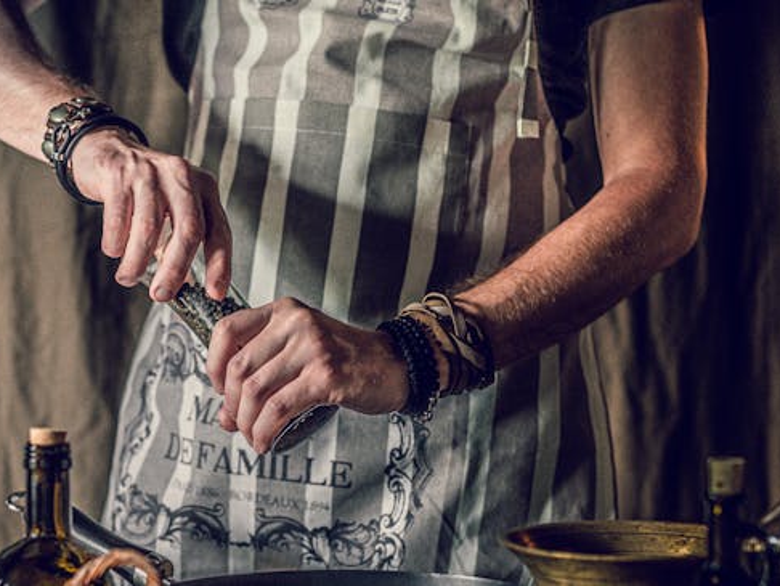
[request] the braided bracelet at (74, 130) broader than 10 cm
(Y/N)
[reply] N
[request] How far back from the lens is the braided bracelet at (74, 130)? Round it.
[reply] Estimated at 159 cm.
